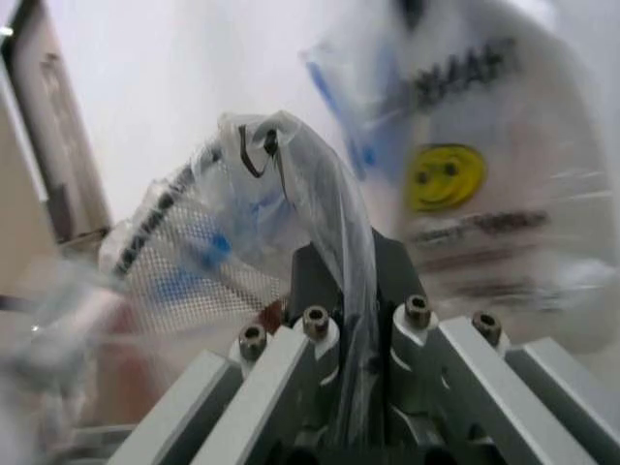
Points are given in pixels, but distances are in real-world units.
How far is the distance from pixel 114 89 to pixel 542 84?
2.539 feet

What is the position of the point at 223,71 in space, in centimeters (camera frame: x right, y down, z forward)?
(-14.4, -21.0, 53.8)

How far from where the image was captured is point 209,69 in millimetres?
551

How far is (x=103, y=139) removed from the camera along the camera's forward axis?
2.456ft

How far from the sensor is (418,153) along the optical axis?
401 millimetres

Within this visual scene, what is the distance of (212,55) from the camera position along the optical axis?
21.37 inches

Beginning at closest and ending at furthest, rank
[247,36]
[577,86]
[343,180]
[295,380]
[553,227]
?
[295,380]
[343,180]
[577,86]
[553,227]
[247,36]

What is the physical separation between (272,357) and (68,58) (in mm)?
965

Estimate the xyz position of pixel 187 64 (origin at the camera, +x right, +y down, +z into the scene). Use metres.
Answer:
(-0.220, -0.234, 0.574)

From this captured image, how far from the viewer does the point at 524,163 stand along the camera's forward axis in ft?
1.117

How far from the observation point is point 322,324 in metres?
0.089

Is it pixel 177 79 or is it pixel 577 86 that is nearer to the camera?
pixel 577 86

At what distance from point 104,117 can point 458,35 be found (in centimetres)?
75.2

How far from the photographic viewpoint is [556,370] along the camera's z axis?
0.068 metres

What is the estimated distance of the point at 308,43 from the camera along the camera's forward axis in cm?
45.3

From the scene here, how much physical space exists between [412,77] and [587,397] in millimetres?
378

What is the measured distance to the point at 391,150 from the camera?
301 mm

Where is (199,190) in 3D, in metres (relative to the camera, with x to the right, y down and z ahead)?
(-0.057, -0.017, 0.165)

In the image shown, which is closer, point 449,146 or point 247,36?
point 449,146

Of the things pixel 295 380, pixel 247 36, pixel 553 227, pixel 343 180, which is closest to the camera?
pixel 295 380

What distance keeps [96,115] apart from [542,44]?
0.859m

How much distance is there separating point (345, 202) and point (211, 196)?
7.9 centimetres

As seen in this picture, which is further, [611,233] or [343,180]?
[611,233]
